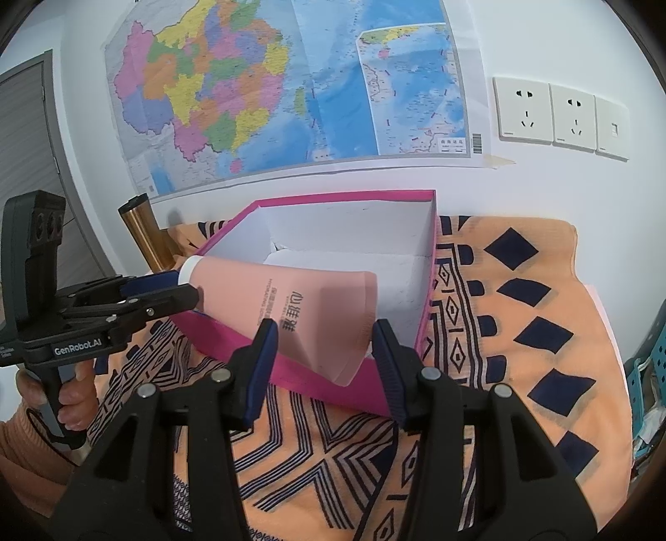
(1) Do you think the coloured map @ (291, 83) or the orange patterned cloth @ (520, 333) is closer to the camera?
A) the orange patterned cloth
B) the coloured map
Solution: A
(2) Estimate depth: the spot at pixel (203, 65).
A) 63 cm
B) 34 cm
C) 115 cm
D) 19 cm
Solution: B
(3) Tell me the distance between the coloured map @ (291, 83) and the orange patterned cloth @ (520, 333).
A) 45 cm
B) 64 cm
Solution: A
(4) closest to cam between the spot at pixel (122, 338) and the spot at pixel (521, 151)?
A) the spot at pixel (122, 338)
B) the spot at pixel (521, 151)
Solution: A
